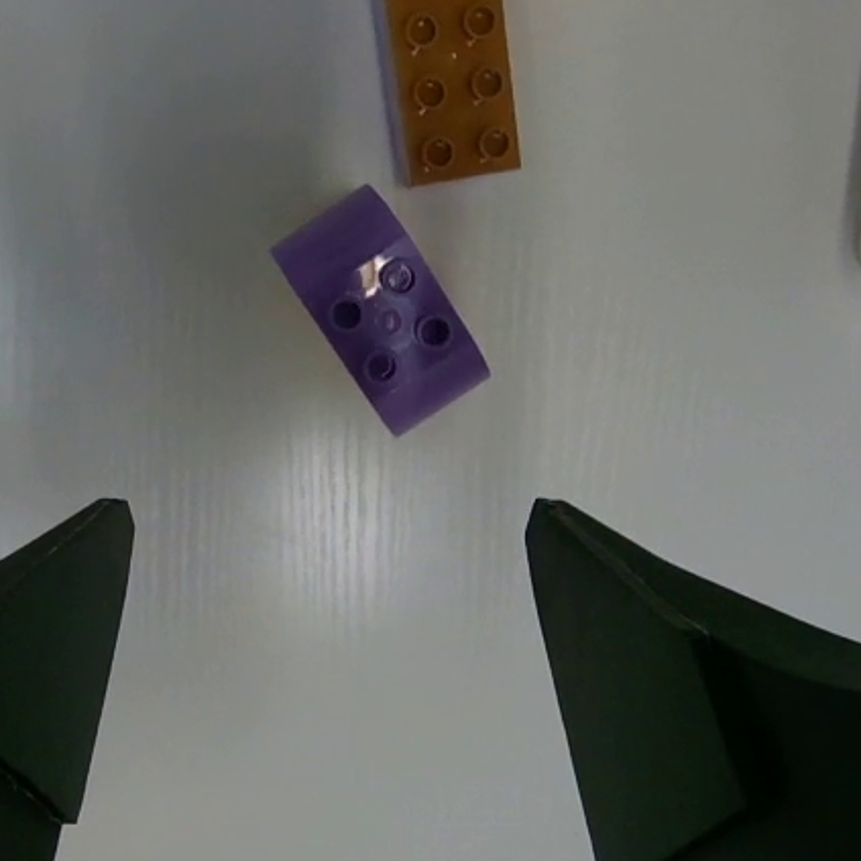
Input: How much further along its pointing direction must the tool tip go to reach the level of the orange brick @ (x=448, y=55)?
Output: I'd say 13.2 cm.
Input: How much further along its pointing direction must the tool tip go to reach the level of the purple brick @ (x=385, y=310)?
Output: I'd say 6.7 cm.
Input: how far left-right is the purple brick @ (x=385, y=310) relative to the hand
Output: Probably 1.5 cm to the right.
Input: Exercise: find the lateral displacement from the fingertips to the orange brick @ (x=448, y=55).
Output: About 3.3 cm to the right, I think.
